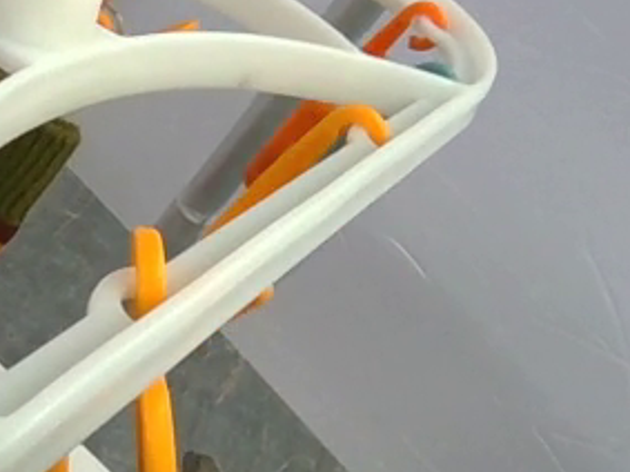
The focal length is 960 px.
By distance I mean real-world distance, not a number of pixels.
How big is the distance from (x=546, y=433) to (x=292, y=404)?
8.73 inches

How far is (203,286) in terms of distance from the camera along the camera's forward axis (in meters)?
0.130

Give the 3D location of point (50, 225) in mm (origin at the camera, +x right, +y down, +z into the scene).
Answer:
(-234, -10, 830)

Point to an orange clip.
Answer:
(143, 461)

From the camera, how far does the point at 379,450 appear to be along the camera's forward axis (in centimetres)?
89.5

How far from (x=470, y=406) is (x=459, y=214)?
16.8 centimetres

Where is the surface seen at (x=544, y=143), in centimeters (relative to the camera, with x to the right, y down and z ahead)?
(16.3, -6.5, 76.7)

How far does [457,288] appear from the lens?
82.5cm

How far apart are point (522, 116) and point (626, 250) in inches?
4.90

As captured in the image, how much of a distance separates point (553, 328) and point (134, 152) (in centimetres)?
40.1

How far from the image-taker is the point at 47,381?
10.8 centimetres

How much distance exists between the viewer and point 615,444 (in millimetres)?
811

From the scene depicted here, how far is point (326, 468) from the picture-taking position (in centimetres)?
85.7

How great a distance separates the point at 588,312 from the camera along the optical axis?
0.790 m

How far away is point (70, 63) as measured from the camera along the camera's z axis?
15.9 centimetres
